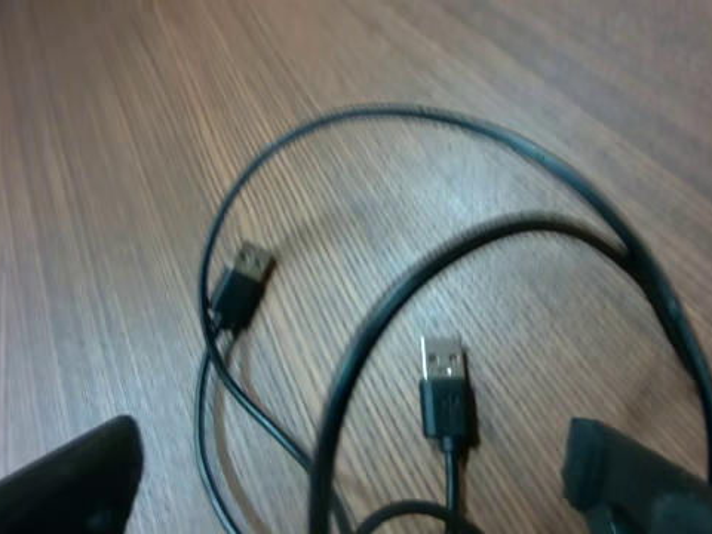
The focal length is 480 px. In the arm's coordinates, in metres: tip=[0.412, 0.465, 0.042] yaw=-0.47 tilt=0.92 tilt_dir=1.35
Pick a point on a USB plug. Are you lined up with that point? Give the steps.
USB plug: at (444, 389)
Spot straight below the gripper: (415, 462)
Gap right in the image ≈ 0.012 m
Gap up in the image ≈ 0.019 m
Image right, in the arm's axes = (cos(yaw), sin(yaw)) = (cos(-0.47), sin(-0.47)) = (0.892, -0.453)
Image up, in the arm's axes = (-sin(yaw), cos(yaw)) = (0.453, 0.892)
Move = gap right * image right + gap up * image up = 0.012 * (0.892, -0.453) + 0.019 * (0.453, 0.892) = (0.019, 0.012) m
Goal = tip + move = (0.412, 0.465) + (0.019, 0.012) = (0.431, 0.477) m
Distance to move = sqrt(0.019^2 + 0.012^2) = 0.022 m
Lined up (within 0.02 m)? 0.022 >= 0.02, so no
